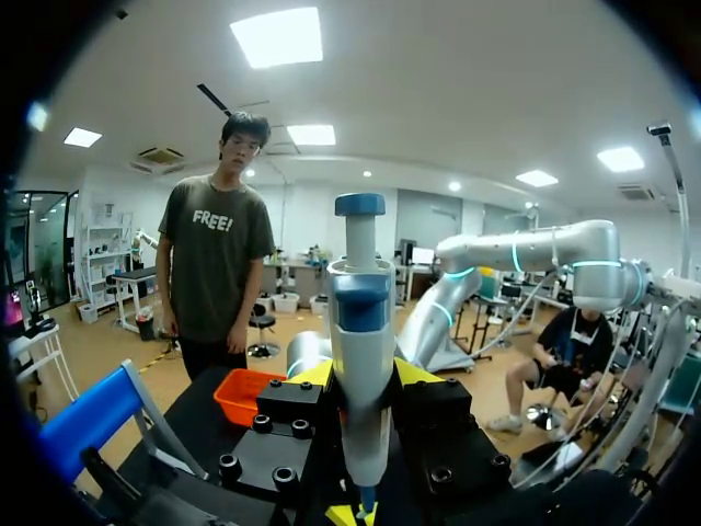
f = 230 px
Do you think the spot at pixel (344, 80) or the spot at pixel (326, 220) is closer to the camera?
Answer:
That would be the spot at pixel (344, 80).
Not the pixel distance, the real one: how far is the spot at pixel (326, 220) from the spot at pixel (482, 208)?
Answer:
Roughly 4.02 meters in a straight line.
Along the viewing direction, how far away is the spot at pixel (312, 160)?
Answer:
The spot at pixel (312, 160) sits about 3.49 meters away.
What's the distance between the spot at pixel (309, 86) and the spot at pixel (376, 152)?
Answer:
Estimated: 1.90 meters.
Let me know the depth of the spot at pixel (376, 152).
Answer:
I'd estimate 3.31 meters.
What is the true 3D distance from the spot at pixel (217, 269) to the spot at pixel (344, 80)?
Answer:
That's roughly 1.88 meters.
Quick one: depth of the spot at pixel (217, 269)?
Answer:
That's 0.69 meters.
What's the depth to the spot at pixel (309, 86)?
Answer:
Close to 1.56 meters.
